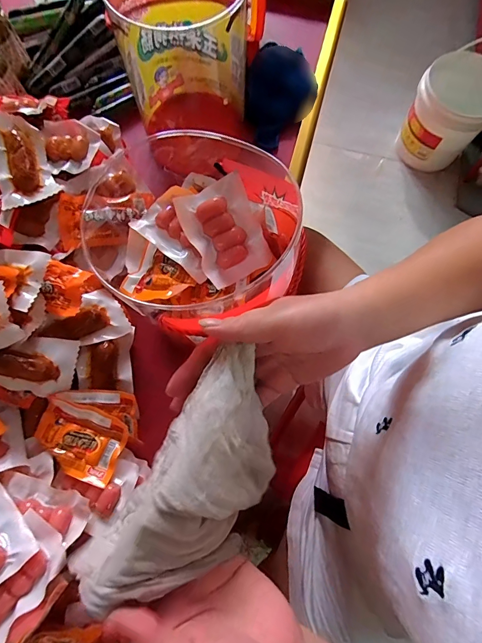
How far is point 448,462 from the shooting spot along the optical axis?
9.16 inches

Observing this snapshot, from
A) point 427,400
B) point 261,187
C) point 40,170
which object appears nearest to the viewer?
point 427,400

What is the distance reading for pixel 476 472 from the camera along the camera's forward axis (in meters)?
0.215

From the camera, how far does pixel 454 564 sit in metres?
0.204

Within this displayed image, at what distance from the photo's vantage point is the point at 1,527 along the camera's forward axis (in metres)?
0.300

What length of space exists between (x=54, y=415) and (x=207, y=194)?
0.268 metres

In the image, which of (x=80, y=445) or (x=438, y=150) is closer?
(x=80, y=445)

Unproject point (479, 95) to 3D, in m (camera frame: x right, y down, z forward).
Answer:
(0.792, -0.751, 1.179)

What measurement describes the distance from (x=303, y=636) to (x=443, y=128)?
1399mm

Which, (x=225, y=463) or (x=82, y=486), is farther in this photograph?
(x=82, y=486)

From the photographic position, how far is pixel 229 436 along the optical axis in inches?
9.54

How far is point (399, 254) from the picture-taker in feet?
3.924

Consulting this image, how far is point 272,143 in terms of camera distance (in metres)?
0.489

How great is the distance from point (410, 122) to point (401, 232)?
387 millimetres

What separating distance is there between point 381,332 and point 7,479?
14.49 inches

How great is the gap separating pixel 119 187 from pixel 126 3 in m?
0.187

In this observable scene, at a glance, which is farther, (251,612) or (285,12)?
(285,12)

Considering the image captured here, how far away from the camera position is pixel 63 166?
15.85 inches

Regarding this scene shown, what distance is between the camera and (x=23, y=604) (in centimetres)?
27.2

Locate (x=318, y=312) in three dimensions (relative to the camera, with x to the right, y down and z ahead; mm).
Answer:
(55, -6, 251)

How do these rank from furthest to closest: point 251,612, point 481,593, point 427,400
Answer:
1. point 427,400
2. point 251,612
3. point 481,593

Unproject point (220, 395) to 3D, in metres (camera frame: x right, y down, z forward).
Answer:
(-0.015, 0.052, 0.250)

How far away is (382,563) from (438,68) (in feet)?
4.670
